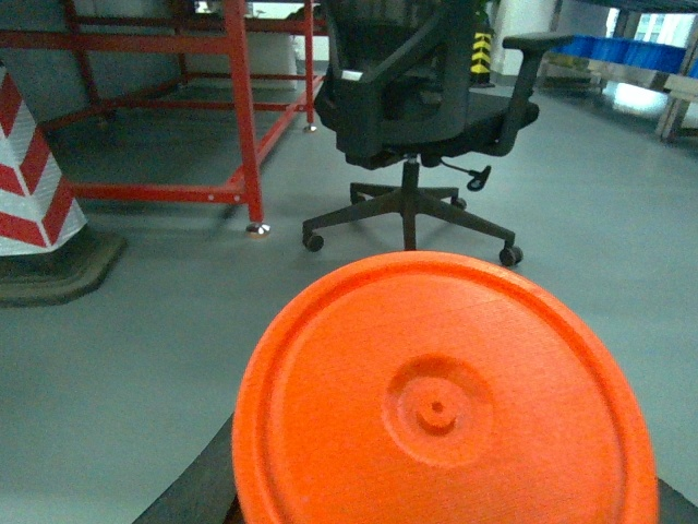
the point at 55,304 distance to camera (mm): 1088
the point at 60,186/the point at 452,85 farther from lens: point at 60,186
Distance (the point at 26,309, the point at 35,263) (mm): 119
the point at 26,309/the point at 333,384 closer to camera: point at 333,384
